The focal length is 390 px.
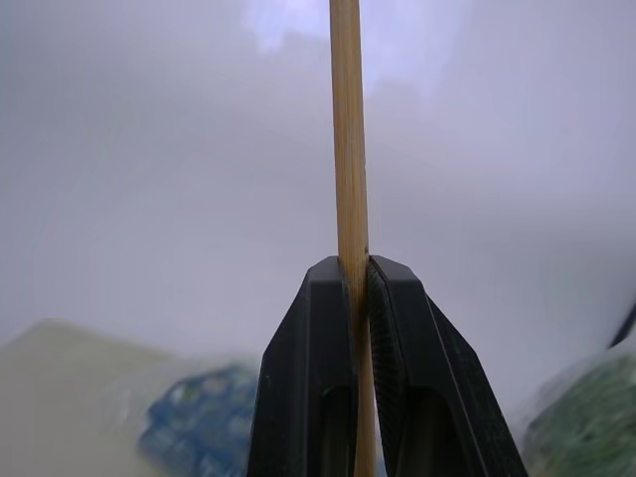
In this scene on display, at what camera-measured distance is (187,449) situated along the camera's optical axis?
1.303 feet

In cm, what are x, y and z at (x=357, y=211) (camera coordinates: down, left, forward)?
(-0.7, -0.9, 9.5)

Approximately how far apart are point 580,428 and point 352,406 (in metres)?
0.47

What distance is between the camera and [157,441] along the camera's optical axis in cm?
40.2

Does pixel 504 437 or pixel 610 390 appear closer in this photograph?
pixel 504 437

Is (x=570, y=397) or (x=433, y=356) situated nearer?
(x=433, y=356)

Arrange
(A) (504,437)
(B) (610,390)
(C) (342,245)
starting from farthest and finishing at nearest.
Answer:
1. (B) (610,390)
2. (C) (342,245)
3. (A) (504,437)

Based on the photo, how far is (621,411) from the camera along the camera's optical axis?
389mm

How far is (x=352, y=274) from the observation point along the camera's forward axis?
9.4 cm

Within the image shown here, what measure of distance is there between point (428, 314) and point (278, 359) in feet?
0.09

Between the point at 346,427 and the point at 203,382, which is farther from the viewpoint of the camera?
the point at 203,382

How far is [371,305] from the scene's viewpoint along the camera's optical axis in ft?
0.28

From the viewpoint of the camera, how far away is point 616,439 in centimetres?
39.5

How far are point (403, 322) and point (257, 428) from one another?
3.0 centimetres

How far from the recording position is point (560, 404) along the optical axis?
1.383 ft

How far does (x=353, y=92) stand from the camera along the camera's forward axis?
0.311 feet

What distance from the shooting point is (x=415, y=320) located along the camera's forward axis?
0.07 metres

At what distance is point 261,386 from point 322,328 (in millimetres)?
14

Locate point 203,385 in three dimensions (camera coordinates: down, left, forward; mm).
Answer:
(162, 129, 440)

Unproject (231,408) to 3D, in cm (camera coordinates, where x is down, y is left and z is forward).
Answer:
(18.1, 9.4, 42.3)

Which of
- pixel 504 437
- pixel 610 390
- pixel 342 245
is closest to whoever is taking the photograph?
pixel 504 437

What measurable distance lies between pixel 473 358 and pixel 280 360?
0.107 ft
